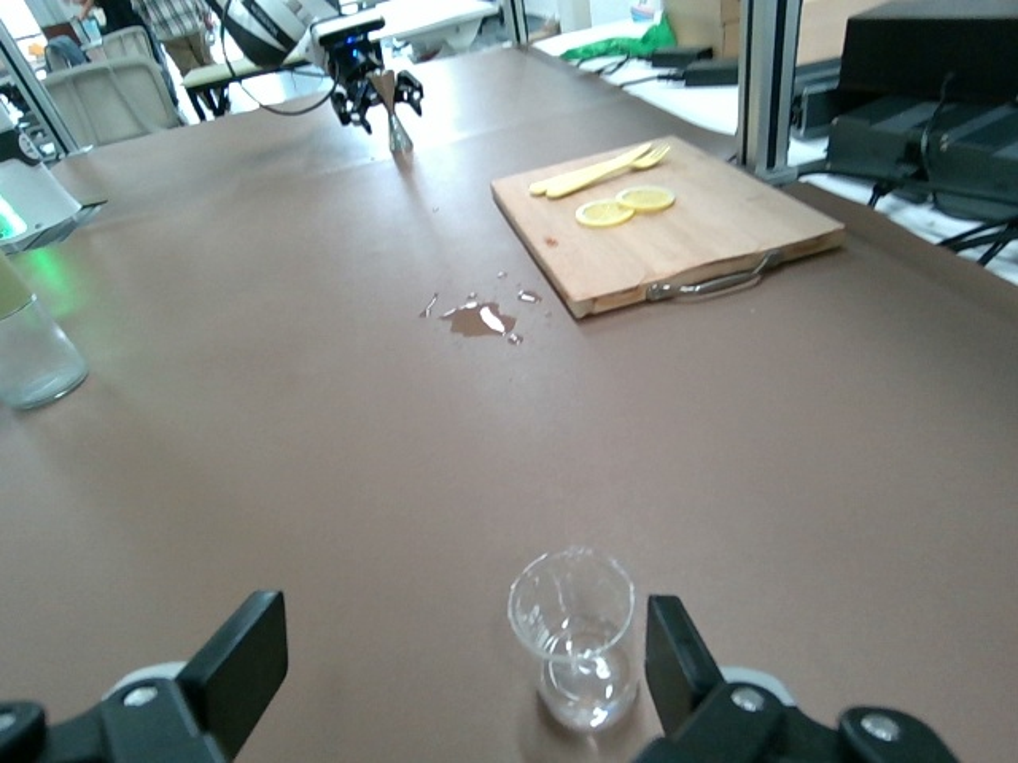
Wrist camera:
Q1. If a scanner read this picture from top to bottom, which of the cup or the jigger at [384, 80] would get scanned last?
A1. the cup

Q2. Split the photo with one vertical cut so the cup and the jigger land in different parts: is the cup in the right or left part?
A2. right

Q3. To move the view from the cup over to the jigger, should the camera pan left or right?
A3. left

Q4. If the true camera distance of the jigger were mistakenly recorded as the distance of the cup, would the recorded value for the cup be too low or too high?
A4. too high

